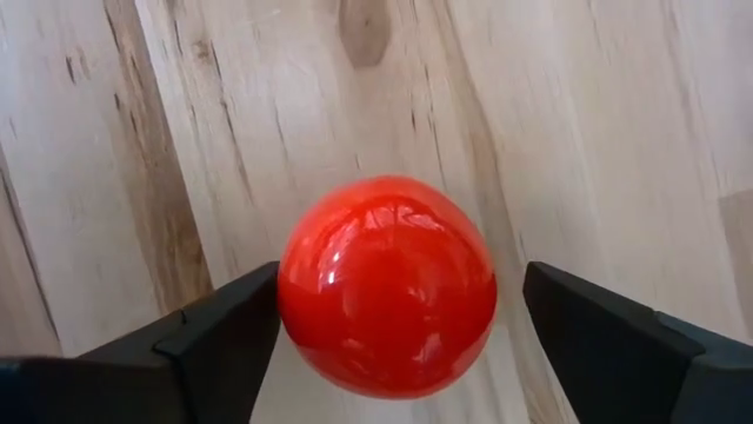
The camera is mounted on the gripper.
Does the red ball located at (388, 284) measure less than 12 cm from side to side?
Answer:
Yes
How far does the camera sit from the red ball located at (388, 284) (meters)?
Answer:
0.081
